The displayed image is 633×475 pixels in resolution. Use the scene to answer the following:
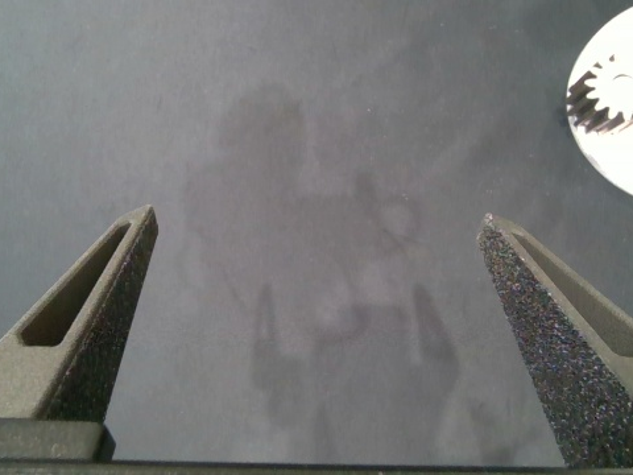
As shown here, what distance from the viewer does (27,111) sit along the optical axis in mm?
317

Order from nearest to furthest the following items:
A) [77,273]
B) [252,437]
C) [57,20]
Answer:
[77,273], [252,437], [57,20]

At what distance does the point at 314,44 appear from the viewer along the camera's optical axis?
1.016 ft

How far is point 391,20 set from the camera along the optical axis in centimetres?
30.9

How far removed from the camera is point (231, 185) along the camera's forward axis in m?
0.301

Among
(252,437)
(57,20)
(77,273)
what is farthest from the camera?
(57,20)

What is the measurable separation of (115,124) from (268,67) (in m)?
0.123

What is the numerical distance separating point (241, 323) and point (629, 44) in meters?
0.310

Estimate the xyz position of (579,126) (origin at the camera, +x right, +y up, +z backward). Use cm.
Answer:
(16.6, 7.1, -28.4)

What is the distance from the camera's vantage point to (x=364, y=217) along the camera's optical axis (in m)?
0.294

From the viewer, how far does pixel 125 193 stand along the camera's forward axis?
1.000 feet

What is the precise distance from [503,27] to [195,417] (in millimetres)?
341

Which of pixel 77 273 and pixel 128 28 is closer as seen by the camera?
pixel 77 273

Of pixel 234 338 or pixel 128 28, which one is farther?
pixel 128 28

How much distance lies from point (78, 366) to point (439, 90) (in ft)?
0.947

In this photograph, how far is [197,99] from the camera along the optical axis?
31.0cm

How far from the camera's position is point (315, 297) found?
28.9cm

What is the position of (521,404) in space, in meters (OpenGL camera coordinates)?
(0.126, -0.104, -0.275)

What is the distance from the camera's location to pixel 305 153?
0.987 feet

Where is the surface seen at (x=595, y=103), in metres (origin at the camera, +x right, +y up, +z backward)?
(0.167, 0.081, -0.270)

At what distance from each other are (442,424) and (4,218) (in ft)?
1.136

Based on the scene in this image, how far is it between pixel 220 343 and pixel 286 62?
0.206 metres

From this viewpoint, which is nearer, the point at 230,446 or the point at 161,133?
the point at 230,446
